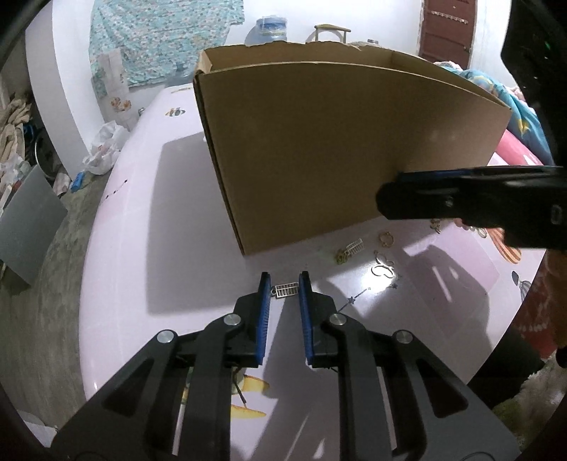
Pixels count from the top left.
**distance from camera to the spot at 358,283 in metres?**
0.124 meters

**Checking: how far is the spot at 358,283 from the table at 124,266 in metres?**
0.165 meters

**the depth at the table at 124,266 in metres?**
0.128 meters

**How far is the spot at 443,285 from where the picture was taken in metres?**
0.117 meters

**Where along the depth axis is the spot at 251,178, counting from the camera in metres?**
0.093 meters

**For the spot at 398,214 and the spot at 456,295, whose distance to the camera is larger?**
the spot at 456,295

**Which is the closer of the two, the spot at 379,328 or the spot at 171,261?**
the spot at 379,328

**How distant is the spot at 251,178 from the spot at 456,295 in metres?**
0.152 meters

